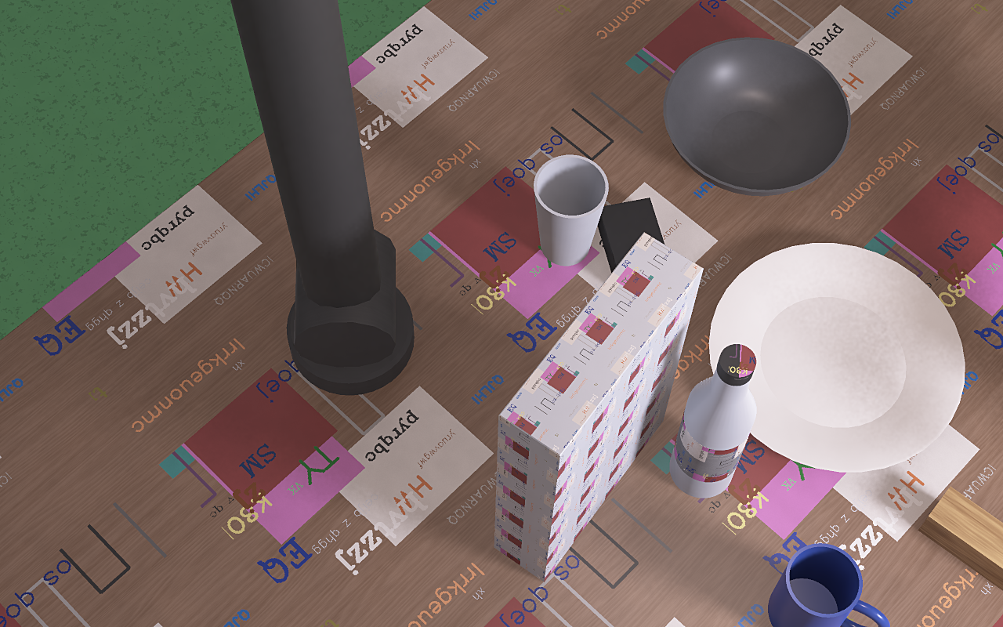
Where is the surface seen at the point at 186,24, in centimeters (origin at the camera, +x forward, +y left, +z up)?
(269.4, 54.4, 49.9)

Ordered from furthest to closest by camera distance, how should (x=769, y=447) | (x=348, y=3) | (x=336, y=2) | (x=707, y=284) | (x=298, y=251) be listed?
(x=348, y=3), (x=707, y=284), (x=769, y=447), (x=298, y=251), (x=336, y=2)

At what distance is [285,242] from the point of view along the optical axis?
157.3cm

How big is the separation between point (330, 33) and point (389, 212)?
20.84 inches

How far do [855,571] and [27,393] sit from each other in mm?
786

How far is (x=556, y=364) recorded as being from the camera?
3.881 ft

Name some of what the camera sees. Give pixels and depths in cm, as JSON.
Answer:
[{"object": "box", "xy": [591, 405], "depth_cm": 116.7}, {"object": "cup", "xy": [569, 197], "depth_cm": 154.6}]

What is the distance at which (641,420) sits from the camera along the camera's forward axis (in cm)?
137.5

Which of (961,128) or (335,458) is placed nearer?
(335,458)

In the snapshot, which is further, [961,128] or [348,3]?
[348,3]

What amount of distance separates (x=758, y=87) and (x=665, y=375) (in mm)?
441

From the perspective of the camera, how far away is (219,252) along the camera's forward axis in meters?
1.566

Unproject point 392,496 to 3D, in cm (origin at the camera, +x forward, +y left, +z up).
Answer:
(144.8, 10.1, -17.0)

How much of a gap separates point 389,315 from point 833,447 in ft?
1.427

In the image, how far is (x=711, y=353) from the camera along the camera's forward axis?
4.916ft

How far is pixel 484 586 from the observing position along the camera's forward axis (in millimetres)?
1409

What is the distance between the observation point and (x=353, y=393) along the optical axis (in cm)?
148.7

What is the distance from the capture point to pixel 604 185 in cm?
148.4
